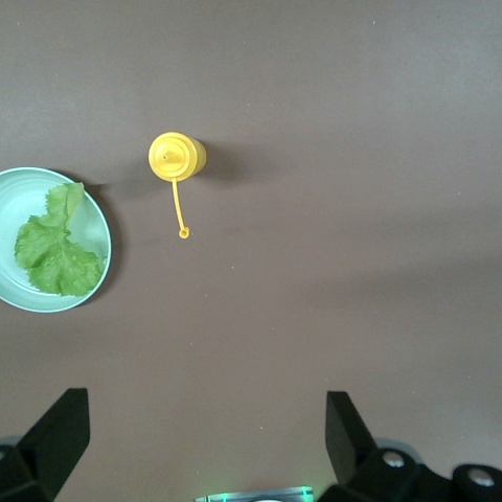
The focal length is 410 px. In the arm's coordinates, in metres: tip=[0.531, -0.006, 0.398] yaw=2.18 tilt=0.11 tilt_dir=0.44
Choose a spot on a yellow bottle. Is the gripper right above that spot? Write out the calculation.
Yellow bottle: at (178, 157)
Spot straight below the gripper: (232, 231)
Offset right in the image ~ -0.046 m
Offset up in the image ~ 0.098 m
Image right, in the arm's axes = (cos(yaw), sin(yaw)) = (cos(2.18), sin(2.18)) = (-0.572, 0.820)
Image up, in the arm's axes = (-sin(yaw), cos(yaw)) = (-0.820, -0.572)
Move = offset right * image right + offset up * image up = -0.046 * (-0.572, 0.820) + 0.098 * (-0.820, -0.572) = (-0.054, -0.094) m
New position = tip + move = (0.531, -0.006) + (-0.054, -0.094) = (0.477, -0.100) m
Distance to move = sqrt((-0.054)**2 + (-0.094)**2) = 0.108 m
Lined up (within 0.02 m)? 0.108 >= 0.02, so no
